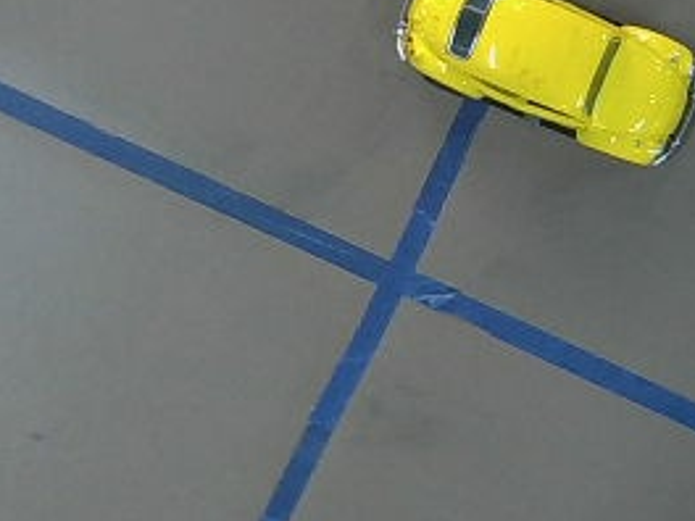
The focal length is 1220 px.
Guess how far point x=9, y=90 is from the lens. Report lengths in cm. Approx. 45.5 centimetres.
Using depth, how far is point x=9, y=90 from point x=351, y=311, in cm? Approx. 14.9 centimetres.
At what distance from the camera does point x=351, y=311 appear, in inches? Approx. 18.3 inches.
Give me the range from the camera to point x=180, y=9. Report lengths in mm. Approx. 449 millimetres.
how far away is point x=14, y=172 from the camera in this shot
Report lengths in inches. Approx. 18.1 inches.
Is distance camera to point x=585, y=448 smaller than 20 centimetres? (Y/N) N.
